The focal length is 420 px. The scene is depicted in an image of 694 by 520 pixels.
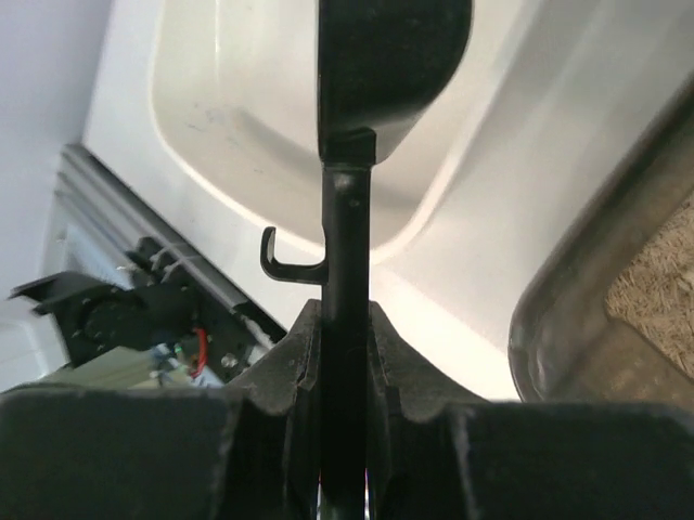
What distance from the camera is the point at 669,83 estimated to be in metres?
0.233

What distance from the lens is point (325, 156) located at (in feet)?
0.324

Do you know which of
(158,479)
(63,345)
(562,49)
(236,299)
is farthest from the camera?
(236,299)

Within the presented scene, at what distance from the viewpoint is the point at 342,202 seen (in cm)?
10.5

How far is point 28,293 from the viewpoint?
13.89 inches

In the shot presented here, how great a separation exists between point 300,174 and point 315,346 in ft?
0.901

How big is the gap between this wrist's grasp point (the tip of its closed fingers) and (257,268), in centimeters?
27.6

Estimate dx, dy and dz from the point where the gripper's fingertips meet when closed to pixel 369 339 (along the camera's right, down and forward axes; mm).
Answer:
(7, 4, -36)

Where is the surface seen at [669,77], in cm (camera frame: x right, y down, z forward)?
(17.7, -10.1, 23.3)

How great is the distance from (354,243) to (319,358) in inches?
1.15

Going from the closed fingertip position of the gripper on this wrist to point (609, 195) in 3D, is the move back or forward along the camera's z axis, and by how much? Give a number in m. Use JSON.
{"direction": "forward", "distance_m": 0.056}

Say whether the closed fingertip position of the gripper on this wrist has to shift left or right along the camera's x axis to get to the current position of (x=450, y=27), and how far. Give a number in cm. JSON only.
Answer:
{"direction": "right", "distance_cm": 1.9}

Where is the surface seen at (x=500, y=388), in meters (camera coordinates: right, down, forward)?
(0.108, 0.092, 0.302)

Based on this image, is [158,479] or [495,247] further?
[495,247]

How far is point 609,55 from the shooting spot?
9.67 inches

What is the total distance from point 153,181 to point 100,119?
0.427ft

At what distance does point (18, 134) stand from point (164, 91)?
319 millimetres

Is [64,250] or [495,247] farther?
[64,250]

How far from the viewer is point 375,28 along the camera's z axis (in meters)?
0.072

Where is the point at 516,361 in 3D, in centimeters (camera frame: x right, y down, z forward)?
(8.9, 5.4, 22.6)

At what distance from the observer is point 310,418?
0.252 ft

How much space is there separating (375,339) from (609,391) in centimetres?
15.6

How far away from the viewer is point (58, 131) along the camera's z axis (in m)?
0.560

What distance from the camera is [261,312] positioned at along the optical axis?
42.3cm

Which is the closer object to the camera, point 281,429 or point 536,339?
point 281,429

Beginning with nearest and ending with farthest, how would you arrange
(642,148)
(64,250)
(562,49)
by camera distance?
(642,148), (562,49), (64,250)

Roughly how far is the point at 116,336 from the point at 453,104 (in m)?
0.338
